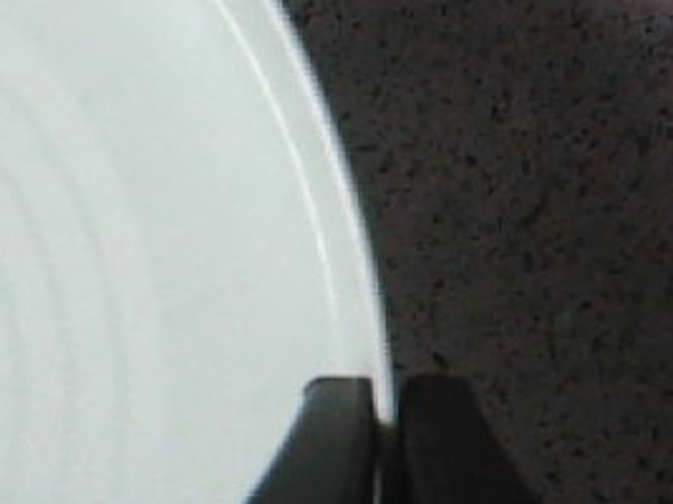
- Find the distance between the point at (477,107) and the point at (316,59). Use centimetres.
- Approx. 3.8 cm
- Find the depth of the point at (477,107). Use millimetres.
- Approx. 248 mm
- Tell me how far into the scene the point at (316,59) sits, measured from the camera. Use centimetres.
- Approx. 26.3 cm
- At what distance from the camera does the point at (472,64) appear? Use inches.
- Approx. 9.8 in
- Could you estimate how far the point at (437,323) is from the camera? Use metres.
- Approx. 0.247 m
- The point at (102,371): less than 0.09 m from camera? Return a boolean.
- False
